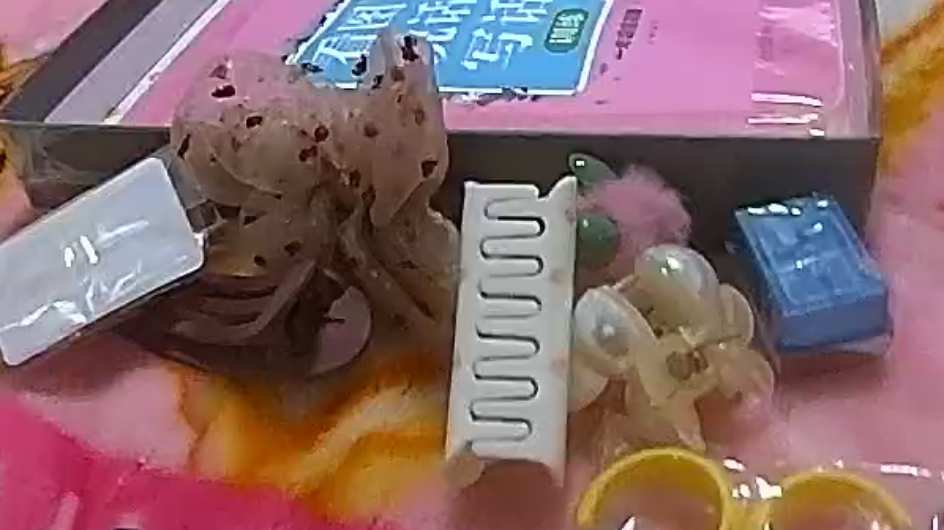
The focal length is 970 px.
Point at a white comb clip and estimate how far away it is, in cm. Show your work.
Position in the image: (509, 325)
Endpoints: (506, 465), (521, 183)
Apparent span = √((521 − 506)² + (465 − 183)²) = 282 px
True span ≈ 6.8 cm
Distance = focal length × true span ÷ apparent span = 970 × 6.8 ÷ 282 = 23.4 cm
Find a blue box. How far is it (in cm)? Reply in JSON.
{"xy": [809, 265], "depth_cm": 23.7}
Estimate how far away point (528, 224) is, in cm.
23.2
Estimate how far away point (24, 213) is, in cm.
33.1
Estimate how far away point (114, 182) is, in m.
0.270
